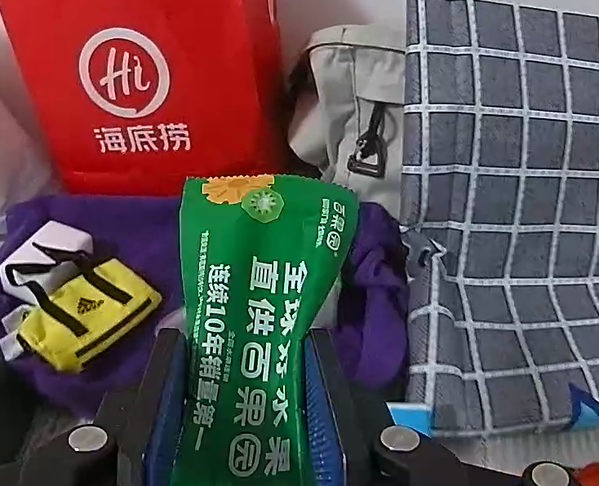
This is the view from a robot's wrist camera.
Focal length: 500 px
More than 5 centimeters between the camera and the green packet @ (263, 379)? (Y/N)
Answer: Y
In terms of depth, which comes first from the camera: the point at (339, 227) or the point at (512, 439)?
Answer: the point at (339, 227)
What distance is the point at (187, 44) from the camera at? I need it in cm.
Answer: approximately 37.0 centimeters
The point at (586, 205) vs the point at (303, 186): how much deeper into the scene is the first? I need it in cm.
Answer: approximately 20.4 centimeters
